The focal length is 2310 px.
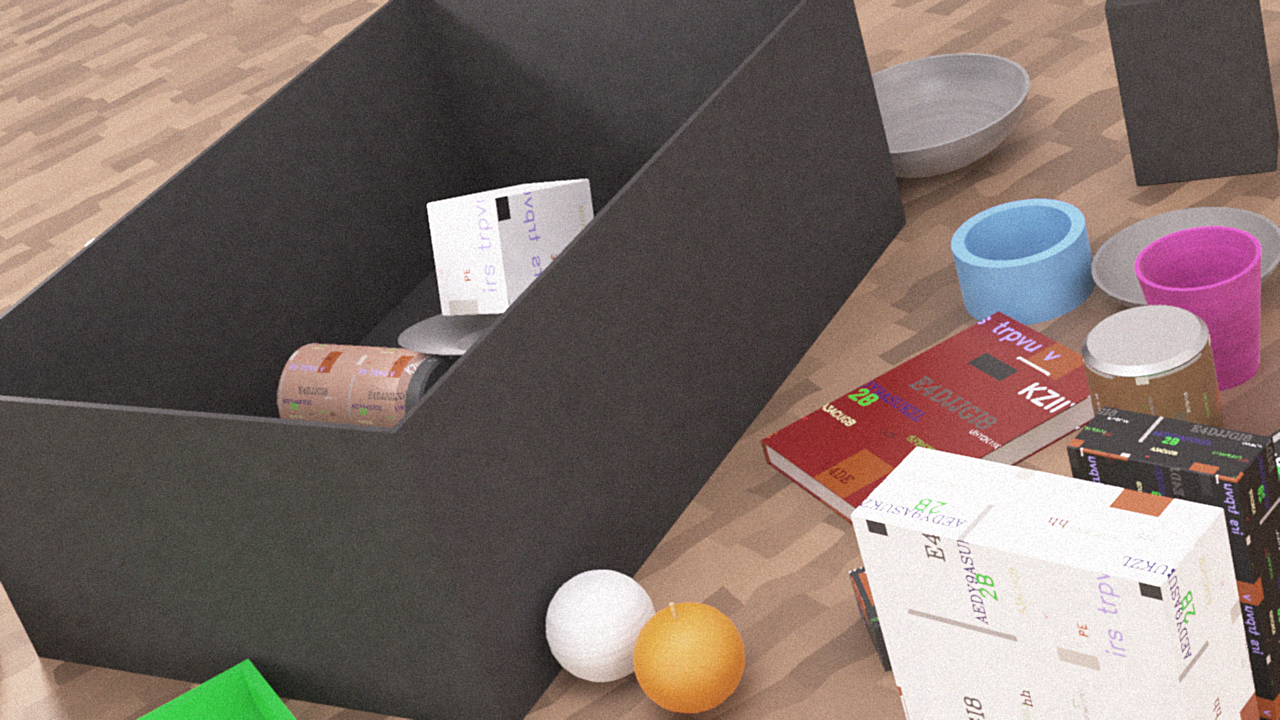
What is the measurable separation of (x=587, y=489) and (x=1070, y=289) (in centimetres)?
39.7

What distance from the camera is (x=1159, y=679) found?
101.9 cm

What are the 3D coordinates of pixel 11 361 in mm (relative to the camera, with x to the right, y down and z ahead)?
(-421, 1, 1551)

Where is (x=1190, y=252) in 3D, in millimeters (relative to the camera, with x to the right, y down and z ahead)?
(357, -70, 1502)

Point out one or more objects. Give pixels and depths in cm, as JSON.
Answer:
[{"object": "cup", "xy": [1215, 302], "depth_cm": 143.8}, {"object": "bowl", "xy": [948, 109], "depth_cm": 191.3}]

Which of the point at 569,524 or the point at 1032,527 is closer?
the point at 1032,527

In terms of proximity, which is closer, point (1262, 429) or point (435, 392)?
point (435, 392)

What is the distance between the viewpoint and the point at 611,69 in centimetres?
183.9

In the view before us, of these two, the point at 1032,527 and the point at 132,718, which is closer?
the point at 1032,527

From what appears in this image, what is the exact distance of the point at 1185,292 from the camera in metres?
1.436

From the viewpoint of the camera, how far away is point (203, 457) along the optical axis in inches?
53.79

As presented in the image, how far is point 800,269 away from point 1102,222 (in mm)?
238

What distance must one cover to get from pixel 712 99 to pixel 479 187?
19.06 inches

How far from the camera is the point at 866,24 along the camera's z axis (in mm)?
2137

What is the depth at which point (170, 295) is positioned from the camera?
5.492 feet

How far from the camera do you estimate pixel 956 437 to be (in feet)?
4.865

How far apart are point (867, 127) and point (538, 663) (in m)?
0.538

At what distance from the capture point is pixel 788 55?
161.8cm
